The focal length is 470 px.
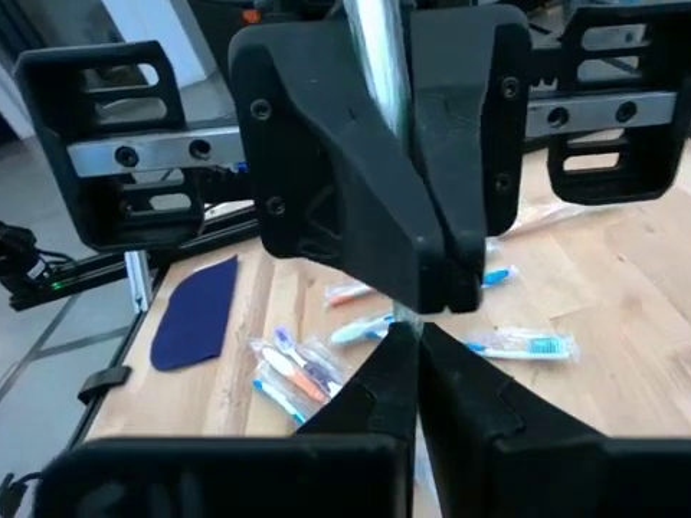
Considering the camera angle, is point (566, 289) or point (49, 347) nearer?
point (566, 289)

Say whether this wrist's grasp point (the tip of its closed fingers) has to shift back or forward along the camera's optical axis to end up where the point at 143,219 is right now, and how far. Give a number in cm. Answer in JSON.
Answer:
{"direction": "forward", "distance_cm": 4.5}

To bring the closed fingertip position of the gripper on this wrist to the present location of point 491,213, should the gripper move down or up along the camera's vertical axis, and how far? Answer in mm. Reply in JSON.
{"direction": "up", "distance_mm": 32}

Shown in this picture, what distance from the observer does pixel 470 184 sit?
0.254 feet

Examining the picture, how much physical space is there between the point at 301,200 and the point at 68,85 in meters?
0.072

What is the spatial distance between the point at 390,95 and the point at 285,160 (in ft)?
0.109

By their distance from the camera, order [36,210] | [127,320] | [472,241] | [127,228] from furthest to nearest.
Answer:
[36,210], [127,320], [127,228], [472,241]

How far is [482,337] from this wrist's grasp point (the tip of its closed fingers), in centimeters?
31.7

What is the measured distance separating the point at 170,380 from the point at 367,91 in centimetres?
47.9

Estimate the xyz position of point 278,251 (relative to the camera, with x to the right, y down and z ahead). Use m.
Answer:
(-0.019, -0.002, 0.132)

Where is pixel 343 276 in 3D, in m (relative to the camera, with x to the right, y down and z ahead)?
(-0.002, 0.021, 0.549)

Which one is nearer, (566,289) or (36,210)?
(566,289)

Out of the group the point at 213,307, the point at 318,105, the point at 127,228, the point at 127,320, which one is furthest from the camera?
the point at 127,320

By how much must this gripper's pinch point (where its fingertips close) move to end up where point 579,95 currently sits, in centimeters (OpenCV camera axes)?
(5.3, -6.7, 2.4)

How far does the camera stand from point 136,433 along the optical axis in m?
0.459

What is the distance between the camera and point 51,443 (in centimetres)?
180.0

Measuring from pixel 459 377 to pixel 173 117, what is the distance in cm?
11.2

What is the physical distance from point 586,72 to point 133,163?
13.6 centimetres

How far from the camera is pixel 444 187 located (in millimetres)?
77

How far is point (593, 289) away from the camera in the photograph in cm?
40.2

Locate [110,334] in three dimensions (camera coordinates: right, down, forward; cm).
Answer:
(-114.0, 36.7, 230.0)

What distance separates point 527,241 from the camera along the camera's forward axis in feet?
1.589

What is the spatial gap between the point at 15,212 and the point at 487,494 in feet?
14.916

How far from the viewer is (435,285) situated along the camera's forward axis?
2.74 inches

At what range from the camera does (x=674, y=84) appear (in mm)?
128

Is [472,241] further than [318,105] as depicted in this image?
No

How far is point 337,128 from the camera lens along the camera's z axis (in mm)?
93
